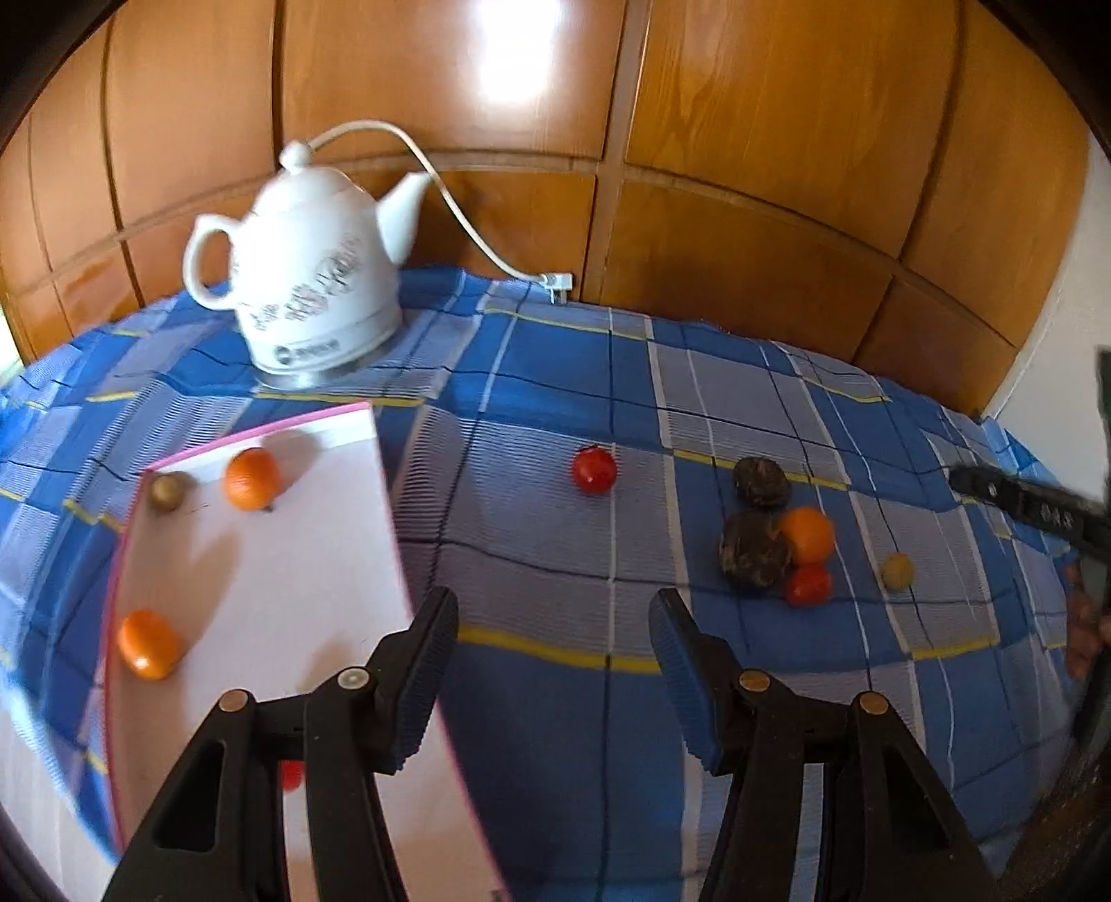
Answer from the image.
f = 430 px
A curtain is raised over the photo from its bottom edge. Which of the red tomato at (x=591, y=467) or the kettle gets covered first?
=> The red tomato
Sweeping your gaze down the frame from its upper edge, which would you notice first, the kettle or the red tomato at (x=591, y=467)?
=> The kettle
If the left and right halves of the photo were swapped, would the kettle end up in the left half?
=> No
If you swept your gaze across the photo from one side edge to the other, which edge, right or left, should you start from to reach the kettle as late as possible?
=> Right
Which way should the camera turn, left or right, for the white tray at (x=279, y=599) to leave the frame before whatever is at the centre of the current view does?
=> Right
